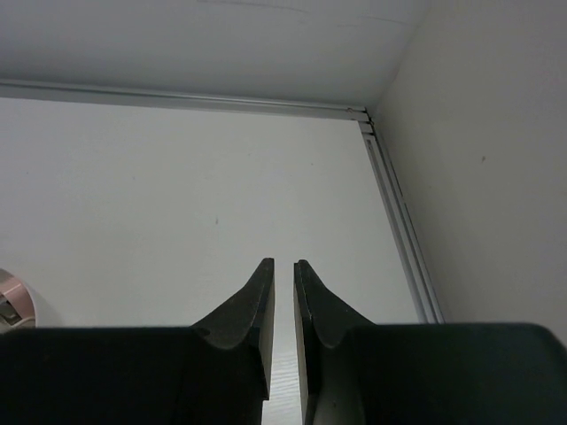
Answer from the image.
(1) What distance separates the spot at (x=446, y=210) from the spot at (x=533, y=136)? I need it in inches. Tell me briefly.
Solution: They're about 6.6 in apart.
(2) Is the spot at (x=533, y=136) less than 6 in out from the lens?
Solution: No.
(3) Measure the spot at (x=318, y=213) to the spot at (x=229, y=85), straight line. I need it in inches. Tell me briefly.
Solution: Close to 11.7 in.
